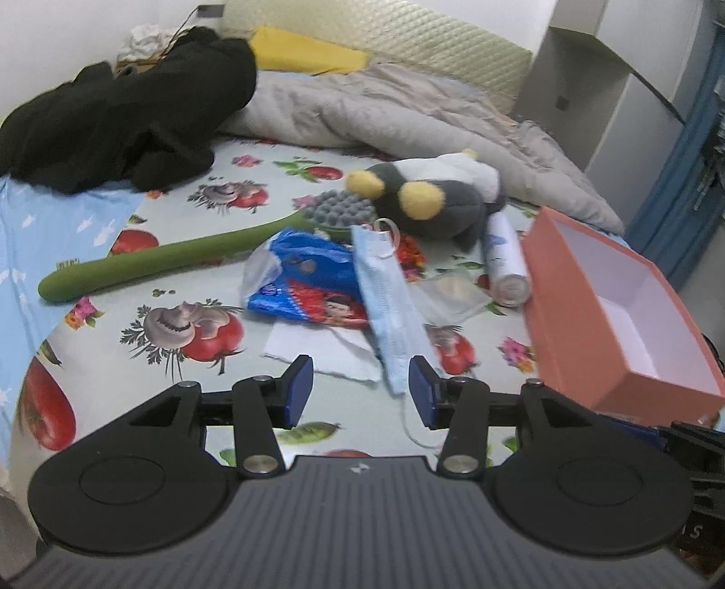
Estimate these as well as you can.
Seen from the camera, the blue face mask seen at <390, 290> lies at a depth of thirty-five centimetres.
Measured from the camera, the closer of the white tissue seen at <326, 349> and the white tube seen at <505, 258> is the white tissue.
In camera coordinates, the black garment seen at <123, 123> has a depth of thirty-eight centimetres.
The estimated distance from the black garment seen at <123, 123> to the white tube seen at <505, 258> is sixty-two centimetres.
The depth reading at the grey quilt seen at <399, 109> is seventy-three centimetres.
